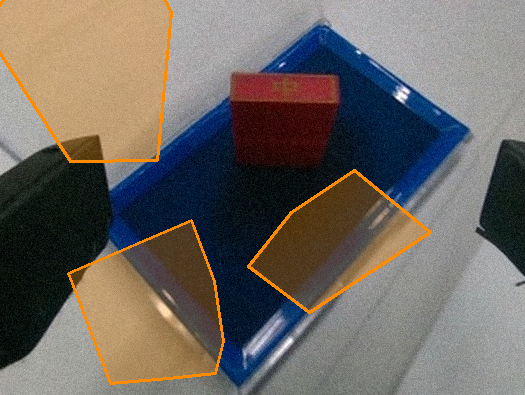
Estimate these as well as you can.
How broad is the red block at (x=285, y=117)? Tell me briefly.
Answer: roughly 3.2 cm
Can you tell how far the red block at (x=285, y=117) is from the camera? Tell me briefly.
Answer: Looks like 12.0 cm.
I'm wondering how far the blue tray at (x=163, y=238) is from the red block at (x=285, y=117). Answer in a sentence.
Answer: It's about 6.2 cm.
